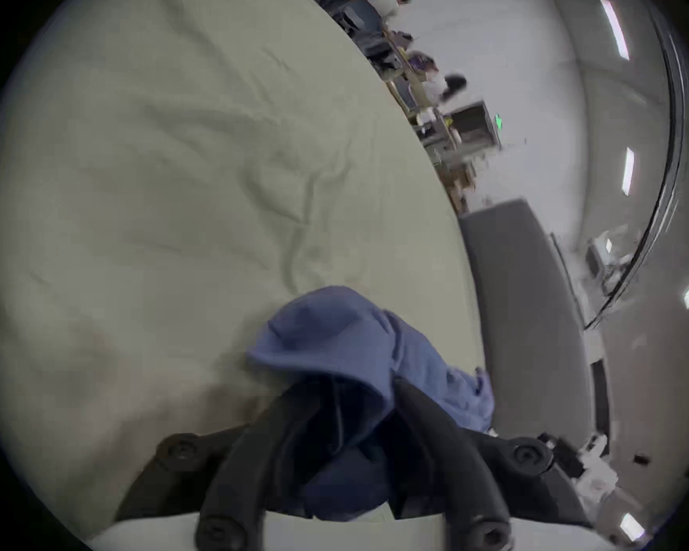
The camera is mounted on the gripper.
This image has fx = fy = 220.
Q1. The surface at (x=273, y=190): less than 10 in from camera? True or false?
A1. True.

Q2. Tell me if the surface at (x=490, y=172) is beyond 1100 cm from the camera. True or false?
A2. False.

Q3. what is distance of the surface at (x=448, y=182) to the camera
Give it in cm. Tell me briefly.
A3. The surface at (x=448, y=182) lies at roughly 501 cm from the camera.

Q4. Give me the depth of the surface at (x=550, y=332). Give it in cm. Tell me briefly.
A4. The z-distance from the camera to the surface at (x=550, y=332) is 67 cm.

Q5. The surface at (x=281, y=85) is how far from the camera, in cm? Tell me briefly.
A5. The surface at (x=281, y=85) sits 17 cm from the camera.

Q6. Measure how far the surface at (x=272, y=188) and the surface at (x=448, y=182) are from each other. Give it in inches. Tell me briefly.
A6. The Euclidean distance from the surface at (x=272, y=188) to the surface at (x=448, y=182) measures 238 in.

